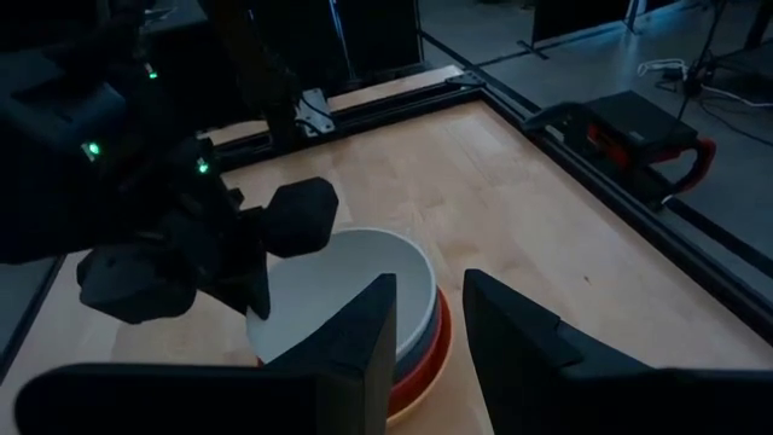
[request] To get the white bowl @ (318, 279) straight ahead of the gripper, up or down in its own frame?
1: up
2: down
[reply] 2
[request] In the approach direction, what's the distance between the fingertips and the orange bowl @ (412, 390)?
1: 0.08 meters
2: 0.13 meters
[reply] 2
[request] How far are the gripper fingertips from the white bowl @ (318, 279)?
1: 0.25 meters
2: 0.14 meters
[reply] 1
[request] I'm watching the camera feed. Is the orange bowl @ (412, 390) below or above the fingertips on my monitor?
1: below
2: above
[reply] 1
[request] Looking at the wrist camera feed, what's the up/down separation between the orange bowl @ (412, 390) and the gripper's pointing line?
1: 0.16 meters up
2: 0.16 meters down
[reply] 2
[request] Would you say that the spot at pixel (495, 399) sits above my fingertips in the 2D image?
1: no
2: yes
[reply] 1
